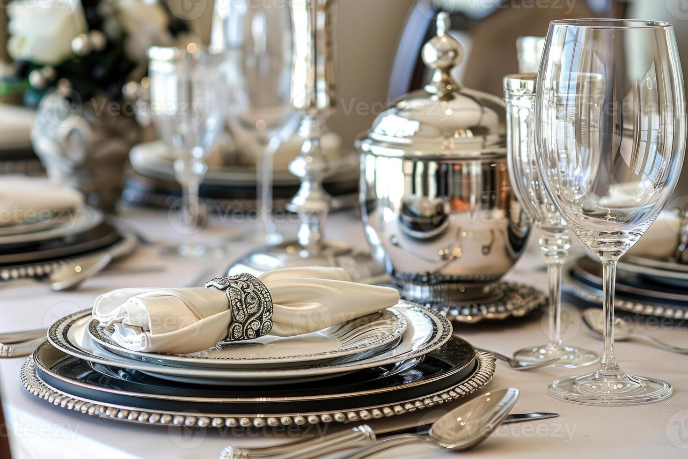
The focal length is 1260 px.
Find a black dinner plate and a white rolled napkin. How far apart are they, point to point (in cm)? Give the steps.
Black dinner plate: at (260, 399), depth ≈ 80.9 cm
White rolled napkin: at (215, 312), depth ≈ 87.2 cm
Offset in the image plane ≈ 6.3 cm
Depth offset = 87.2 - 80.9 = 6.3 cm
Total distance = √(offset in the image plane² + depth offset²) = √(6.3² + 6.3²) = 8.9 cm
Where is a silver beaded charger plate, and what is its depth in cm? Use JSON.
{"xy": [257, 420], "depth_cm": 79.7}
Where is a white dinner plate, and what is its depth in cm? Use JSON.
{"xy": [411, 347], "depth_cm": 87.4}
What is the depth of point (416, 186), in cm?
109.0
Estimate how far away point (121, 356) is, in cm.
85.0
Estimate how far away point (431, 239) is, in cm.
109.3
